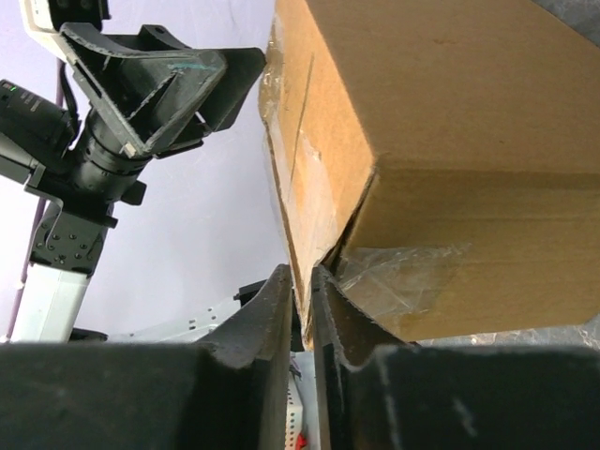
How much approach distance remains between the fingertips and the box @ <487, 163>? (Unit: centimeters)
about 0.6 centimeters
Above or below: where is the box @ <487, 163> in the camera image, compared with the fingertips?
above
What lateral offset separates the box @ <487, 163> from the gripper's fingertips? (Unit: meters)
0.054 meters right
